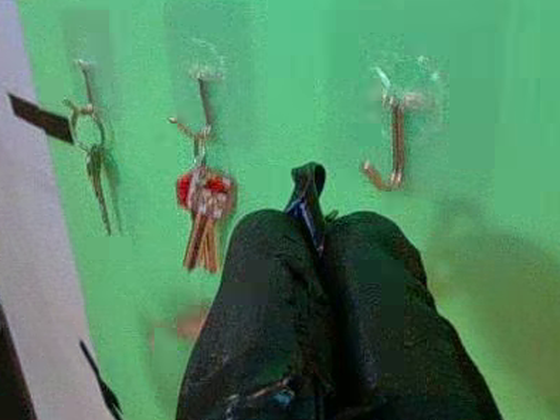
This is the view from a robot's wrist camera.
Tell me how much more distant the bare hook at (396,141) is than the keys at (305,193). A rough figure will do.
Approximately 2in.
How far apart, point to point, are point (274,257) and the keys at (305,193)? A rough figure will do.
Around 1in, point to point.
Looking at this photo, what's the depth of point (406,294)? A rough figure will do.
3in or so.
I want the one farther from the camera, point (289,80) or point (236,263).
That's point (289,80).
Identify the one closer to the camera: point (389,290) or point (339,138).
It's point (389,290).
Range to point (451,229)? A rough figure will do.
Somewhere near 6in.
